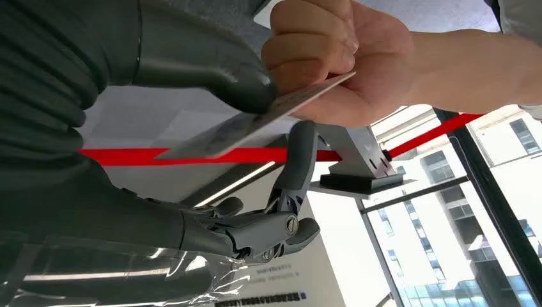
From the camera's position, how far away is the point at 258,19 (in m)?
1.355
